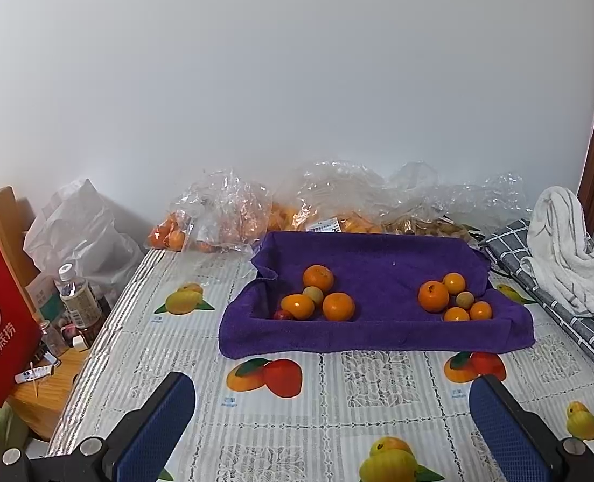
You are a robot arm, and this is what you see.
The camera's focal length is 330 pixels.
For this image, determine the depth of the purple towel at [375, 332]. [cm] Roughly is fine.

35 cm

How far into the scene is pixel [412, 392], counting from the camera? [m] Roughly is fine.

0.31 m

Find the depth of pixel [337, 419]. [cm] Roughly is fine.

29 cm

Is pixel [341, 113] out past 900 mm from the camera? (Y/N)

N

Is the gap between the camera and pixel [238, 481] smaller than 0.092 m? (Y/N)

N

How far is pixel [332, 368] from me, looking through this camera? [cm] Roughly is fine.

34 cm

